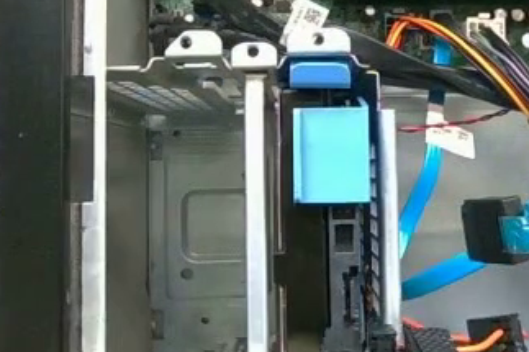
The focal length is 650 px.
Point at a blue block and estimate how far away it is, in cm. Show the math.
Pixel: (333, 135)
Endpoints: (332, 108), (332, 203)
Apparent size = 203 − 108 = 95 px
Actual size ≈ 2.6 cm
Distance from the camera = focal length × actual size / apparent size = 650 × 2.6 / 95 = 17.8 cm
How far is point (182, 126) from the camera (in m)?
0.328
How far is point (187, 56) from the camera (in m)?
0.178
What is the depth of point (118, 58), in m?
0.255
